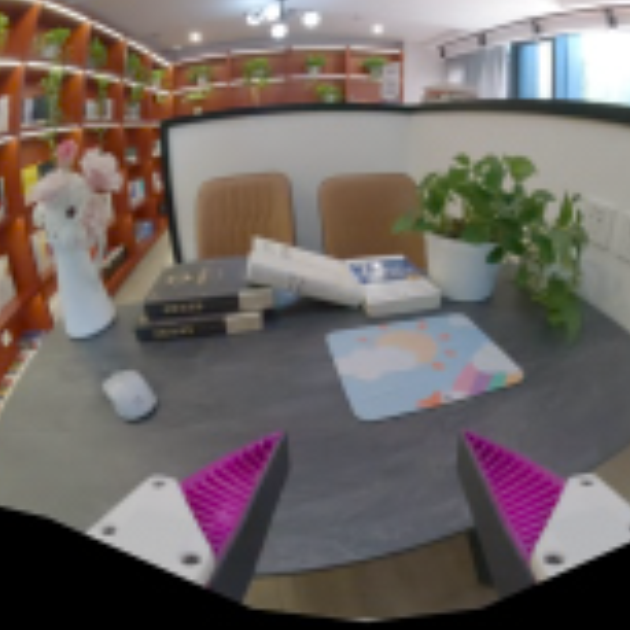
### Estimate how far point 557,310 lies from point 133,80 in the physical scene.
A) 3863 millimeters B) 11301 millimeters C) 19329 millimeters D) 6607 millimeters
A) 3863 millimeters

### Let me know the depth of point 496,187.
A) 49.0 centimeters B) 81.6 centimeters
A) 49.0 centimeters

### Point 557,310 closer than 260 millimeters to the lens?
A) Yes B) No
B) No

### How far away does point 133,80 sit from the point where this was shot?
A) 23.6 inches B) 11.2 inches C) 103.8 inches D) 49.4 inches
C) 103.8 inches

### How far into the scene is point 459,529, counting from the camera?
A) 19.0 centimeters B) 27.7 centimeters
B) 27.7 centimeters

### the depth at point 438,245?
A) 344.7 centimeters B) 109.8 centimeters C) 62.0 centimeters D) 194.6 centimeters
C) 62.0 centimeters

